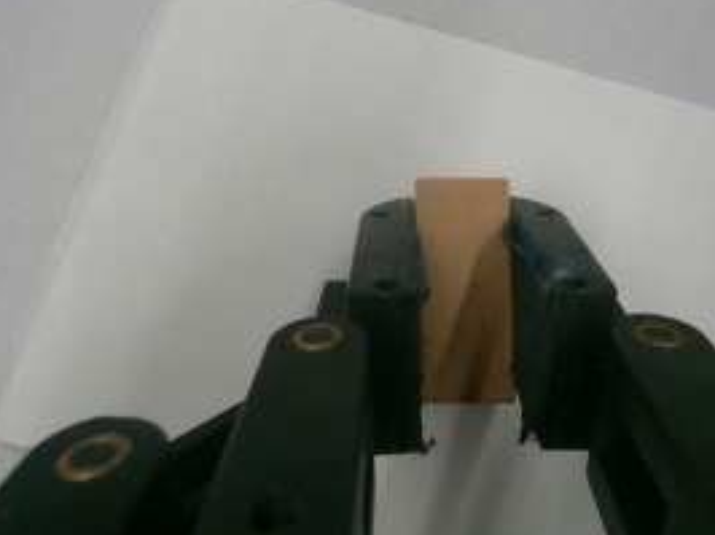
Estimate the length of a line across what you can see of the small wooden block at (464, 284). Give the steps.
True size ≈ 3.8 cm
Edge pixels: (463, 177), (467, 401)
Size in pixels = sqrt((467 - 463)^2 + (401 - 177)^2) = 224 px
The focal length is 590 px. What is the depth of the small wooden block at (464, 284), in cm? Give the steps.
Depth = focal length * true size / size in pixels = 590 * 3.8 / 224 = 10.0 cm
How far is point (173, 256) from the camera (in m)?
0.115
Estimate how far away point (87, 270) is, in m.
0.114
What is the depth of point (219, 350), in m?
0.112
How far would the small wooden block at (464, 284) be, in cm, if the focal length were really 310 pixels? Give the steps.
Depth = focal length * true size / size in pixels = 310 * 3.8 / 224 = 5.3 cm
